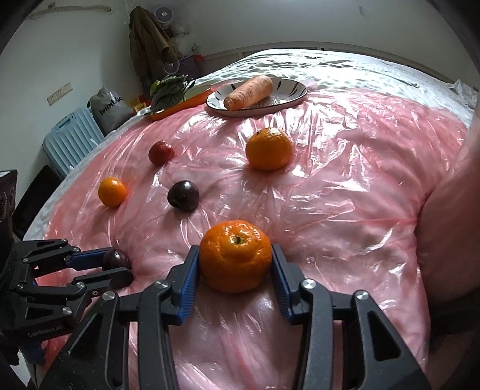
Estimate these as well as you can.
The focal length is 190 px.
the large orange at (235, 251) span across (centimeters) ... 4.1
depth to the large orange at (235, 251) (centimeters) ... 9.1
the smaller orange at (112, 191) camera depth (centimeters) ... 18.7
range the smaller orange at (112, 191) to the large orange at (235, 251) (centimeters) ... 17.9
